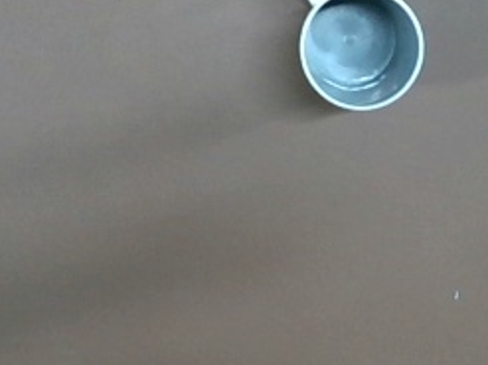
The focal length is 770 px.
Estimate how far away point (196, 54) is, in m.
0.61
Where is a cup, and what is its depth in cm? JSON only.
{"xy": [362, 46], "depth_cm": 58.5}
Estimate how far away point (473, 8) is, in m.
0.59
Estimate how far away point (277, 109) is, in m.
0.61
